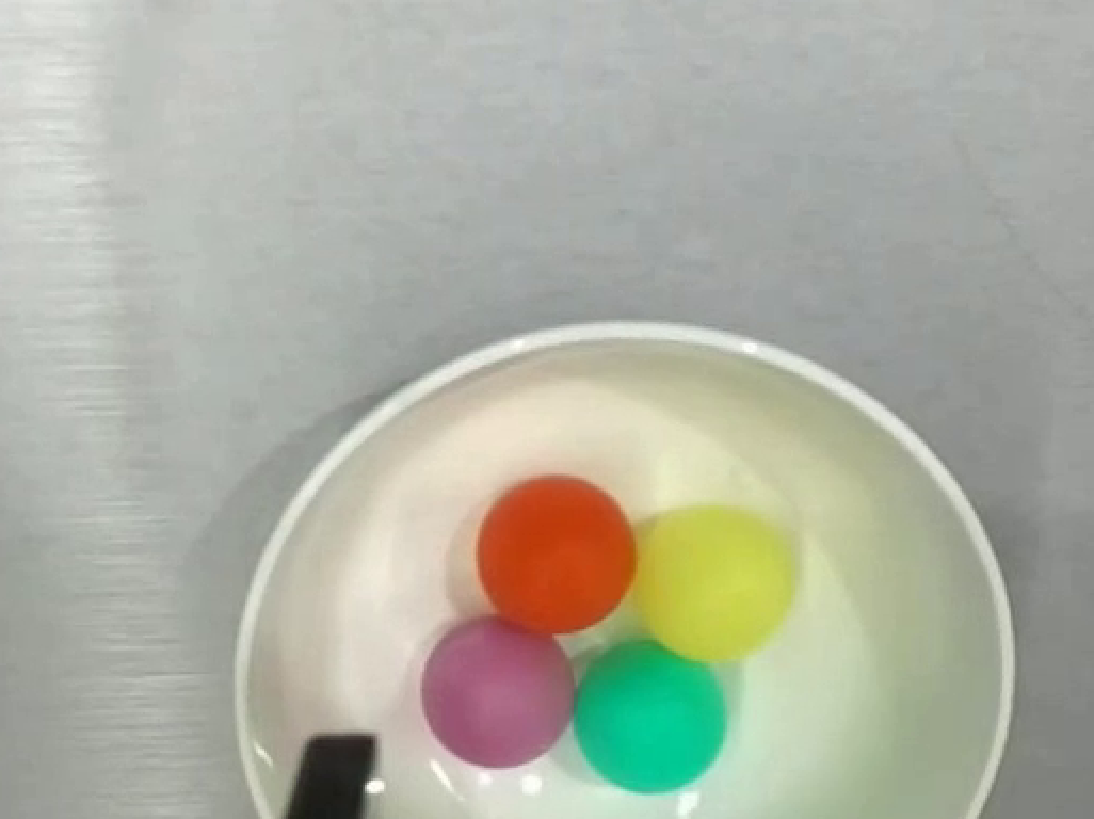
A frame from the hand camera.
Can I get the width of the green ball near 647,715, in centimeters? 3.8 cm
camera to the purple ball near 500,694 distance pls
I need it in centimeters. The camera is 38.9 cm from the purple ball near 500,694.
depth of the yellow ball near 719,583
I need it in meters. About 0.377 m.
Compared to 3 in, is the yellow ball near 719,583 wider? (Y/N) N
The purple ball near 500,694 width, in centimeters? Probably around 3.9 cm.
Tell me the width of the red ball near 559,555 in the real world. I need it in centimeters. It's about 3.9 cm across.
